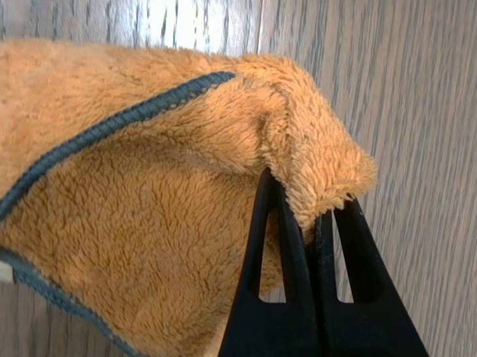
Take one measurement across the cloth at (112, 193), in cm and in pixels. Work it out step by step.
Real size ≈ 11.0 cm
Edge pixels: (59, 306), (180, 49)
Size in pixels = √((180 − 59)² + (306 − 49)²) = 284 px
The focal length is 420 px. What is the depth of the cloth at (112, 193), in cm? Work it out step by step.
Distance = focal length × real size / size in pixels = 420 × 11.0 / 284 = 16.3 cm
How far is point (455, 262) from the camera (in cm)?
24.0
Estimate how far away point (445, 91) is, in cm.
22.5
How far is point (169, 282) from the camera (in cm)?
16.3
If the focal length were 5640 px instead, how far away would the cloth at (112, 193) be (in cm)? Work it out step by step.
Distance = focal length × real size / size in pixels = 5640 × 11.0 / 284 = 218.5 cm
